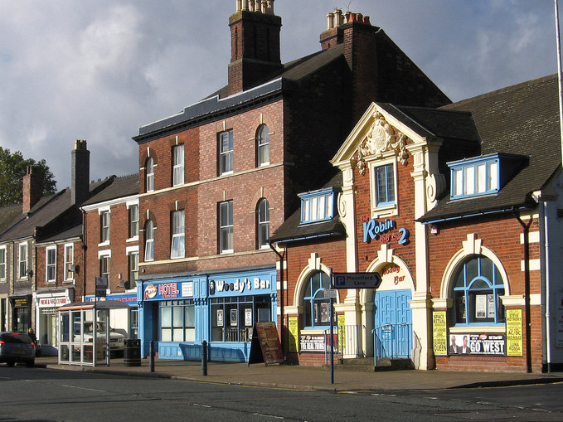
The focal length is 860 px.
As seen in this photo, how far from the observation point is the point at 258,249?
33.6m

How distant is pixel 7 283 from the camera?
53609 mm

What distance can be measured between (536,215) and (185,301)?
19019 millimetres

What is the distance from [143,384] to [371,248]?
29.6 ft

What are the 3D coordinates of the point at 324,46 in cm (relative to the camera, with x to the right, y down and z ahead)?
(197, -750, 3918)

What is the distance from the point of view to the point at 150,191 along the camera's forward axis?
132 ft

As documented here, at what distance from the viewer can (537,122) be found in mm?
25845

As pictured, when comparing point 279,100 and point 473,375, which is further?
point 279,100

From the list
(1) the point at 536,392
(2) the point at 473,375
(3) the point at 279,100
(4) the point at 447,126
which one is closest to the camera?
(1) the point at 536,392

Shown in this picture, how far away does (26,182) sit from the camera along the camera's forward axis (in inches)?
2268

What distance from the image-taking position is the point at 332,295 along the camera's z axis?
22.2m

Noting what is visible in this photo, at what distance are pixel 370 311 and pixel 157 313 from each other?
1442cm

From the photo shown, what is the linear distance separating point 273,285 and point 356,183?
590cm

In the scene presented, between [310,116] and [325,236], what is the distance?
577 centimetres

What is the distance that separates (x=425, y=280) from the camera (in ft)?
84.9

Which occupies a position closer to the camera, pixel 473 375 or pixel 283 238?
pixel 473 375

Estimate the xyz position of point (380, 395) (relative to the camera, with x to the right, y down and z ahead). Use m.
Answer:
(2.14, 4.01, 18.60)

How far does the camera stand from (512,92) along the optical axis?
2894 cm

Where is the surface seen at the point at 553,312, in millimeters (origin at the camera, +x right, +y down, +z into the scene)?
(7146, 2680, 22589)

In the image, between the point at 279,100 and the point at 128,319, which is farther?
the point at 128,319

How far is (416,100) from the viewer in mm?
36341

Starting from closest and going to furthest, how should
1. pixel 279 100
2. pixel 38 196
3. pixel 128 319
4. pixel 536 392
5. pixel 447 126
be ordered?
pixel 536 392, pixel 447 126, pixel 279 100, pixel 128 319, pixel 38 196

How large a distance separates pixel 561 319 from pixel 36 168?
43.1 meters
